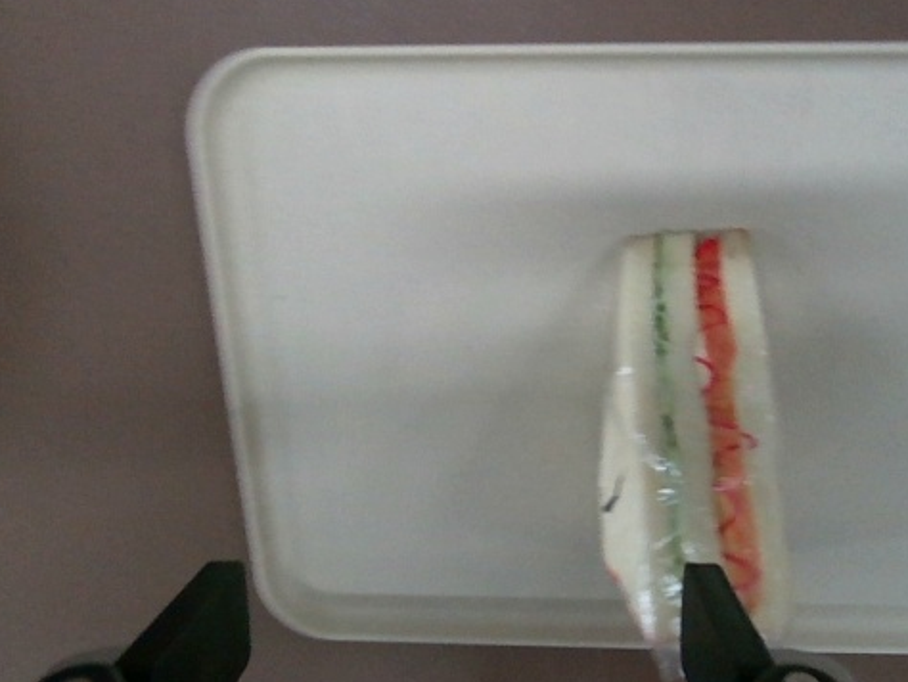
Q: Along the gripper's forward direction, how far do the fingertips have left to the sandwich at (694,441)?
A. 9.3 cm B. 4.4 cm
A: A. 9.3 cm
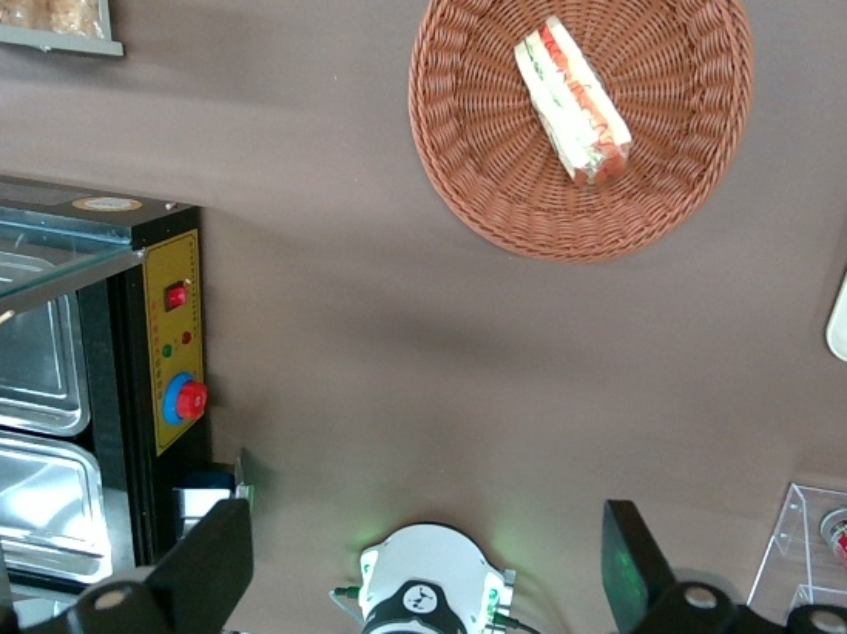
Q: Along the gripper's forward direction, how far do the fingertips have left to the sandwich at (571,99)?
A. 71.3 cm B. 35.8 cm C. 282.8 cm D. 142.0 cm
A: B. 35.8 cm
